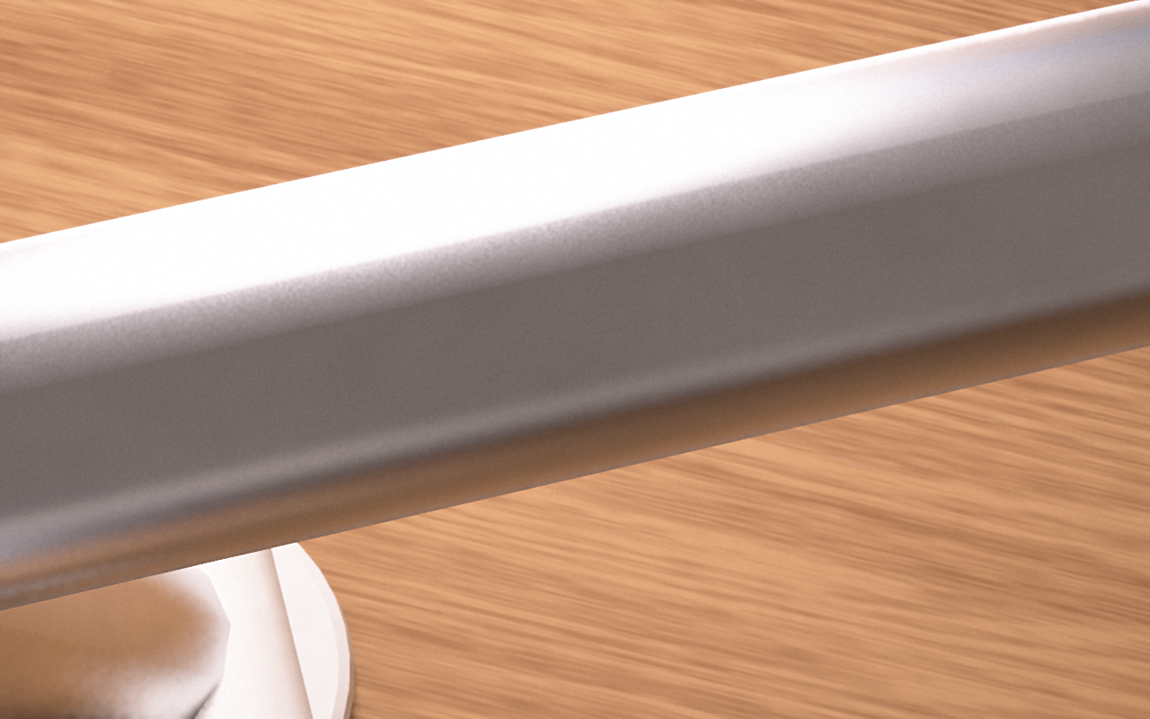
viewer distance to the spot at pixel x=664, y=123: 66cm.
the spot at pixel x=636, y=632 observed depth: 117cm.
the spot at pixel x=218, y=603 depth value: 103cm.
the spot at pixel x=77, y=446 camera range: 63cm.
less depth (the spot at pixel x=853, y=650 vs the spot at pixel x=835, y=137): The spot at pixel x=835, y=137.
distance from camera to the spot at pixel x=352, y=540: 117cm.
